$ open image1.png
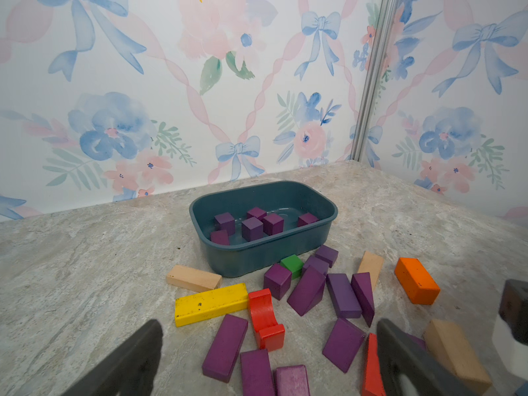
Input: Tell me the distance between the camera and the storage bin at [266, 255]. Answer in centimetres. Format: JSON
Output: {"value_cm": 32.9}
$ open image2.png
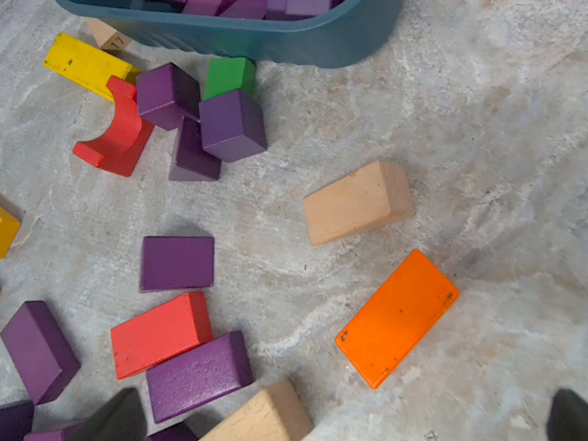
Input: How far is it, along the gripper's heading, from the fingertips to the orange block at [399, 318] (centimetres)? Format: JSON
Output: {"value_cm": 9.7}
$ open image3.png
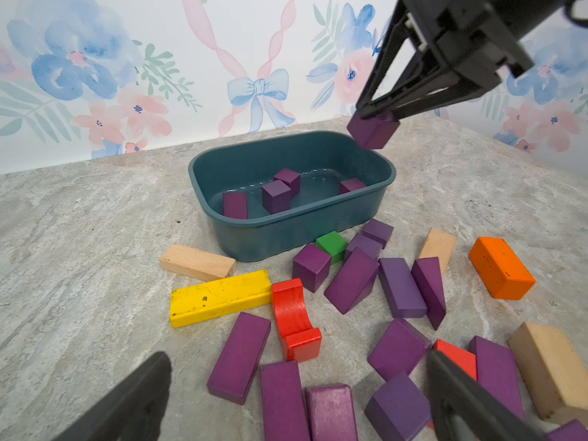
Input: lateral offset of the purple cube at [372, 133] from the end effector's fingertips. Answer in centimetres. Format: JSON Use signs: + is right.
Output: {"right_cm": 5.9}
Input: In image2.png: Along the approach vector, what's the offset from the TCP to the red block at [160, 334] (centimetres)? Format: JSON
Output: {"value_cm": 12.9}
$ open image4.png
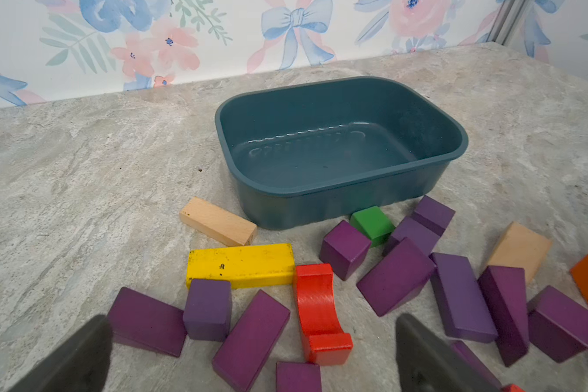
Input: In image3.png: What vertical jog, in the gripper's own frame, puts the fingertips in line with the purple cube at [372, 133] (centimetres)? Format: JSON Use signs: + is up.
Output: {"up_cm": 4.3}
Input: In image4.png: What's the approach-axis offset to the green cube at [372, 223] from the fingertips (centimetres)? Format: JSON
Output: {"value_cm": 15.6}
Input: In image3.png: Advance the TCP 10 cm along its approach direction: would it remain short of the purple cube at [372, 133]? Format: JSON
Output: {"value": true}
